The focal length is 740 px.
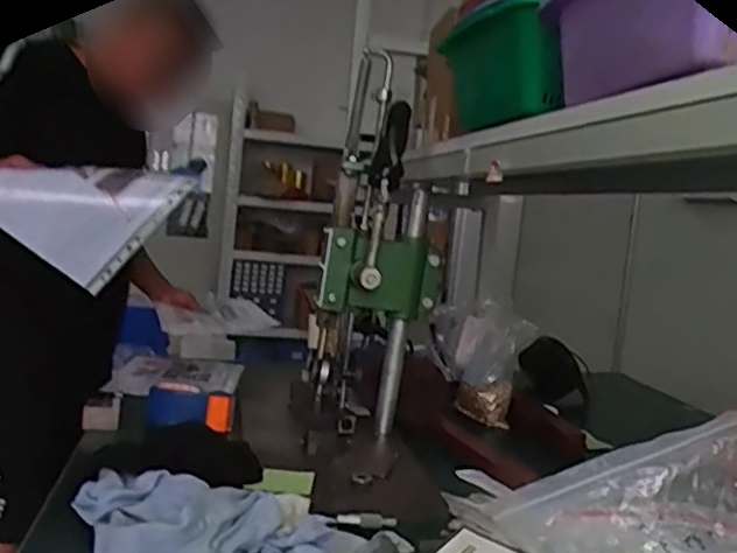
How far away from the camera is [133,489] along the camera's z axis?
0.833 meters

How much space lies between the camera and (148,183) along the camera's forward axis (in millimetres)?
1324

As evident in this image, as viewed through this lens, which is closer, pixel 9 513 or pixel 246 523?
pixel 246 523

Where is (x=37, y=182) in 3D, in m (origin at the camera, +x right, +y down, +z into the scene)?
(-0.545, -0.155, 1.225)

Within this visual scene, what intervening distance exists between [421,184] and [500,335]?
457 millimetres

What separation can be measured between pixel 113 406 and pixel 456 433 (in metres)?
0.729

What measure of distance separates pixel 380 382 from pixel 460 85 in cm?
54.9

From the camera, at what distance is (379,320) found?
1281mm

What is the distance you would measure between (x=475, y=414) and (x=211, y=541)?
0.840m

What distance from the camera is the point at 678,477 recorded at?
2.059ft

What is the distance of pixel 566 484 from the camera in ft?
2.162

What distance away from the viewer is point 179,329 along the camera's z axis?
197.2 centimetres

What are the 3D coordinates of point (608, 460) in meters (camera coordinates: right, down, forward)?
(0.210, 0.161, 0.652)

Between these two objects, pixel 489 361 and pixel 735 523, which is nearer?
pixel 735 523

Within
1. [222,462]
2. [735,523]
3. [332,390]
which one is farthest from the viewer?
[332,390]

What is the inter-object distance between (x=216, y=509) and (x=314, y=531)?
108 millimetres

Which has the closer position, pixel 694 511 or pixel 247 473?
pixel 694 511

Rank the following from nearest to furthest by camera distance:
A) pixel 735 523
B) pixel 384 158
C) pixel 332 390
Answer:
1. pixel 735 523
2. pixel 384 158
3. pixel 332 390

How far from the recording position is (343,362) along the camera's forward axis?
1.261m

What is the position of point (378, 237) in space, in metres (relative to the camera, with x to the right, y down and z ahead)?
(0.016, -0.062, 1.189)

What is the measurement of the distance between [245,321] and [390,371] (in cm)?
79.0

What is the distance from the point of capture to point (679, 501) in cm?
62.4

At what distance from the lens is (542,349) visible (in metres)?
1.687
